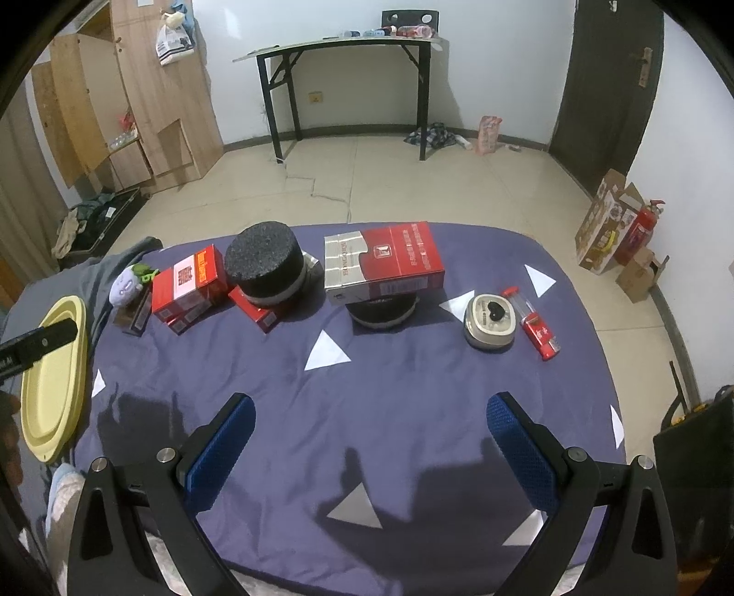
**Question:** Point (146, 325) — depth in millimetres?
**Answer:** 307 mm

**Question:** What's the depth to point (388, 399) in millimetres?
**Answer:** 238 mm

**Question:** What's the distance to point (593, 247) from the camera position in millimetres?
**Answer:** 797 mm

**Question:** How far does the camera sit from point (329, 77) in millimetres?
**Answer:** 1196 mm

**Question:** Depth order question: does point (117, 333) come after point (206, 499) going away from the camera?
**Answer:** Yes

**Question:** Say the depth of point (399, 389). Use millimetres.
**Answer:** 241 mm

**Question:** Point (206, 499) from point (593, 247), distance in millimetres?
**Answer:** 1208 mm

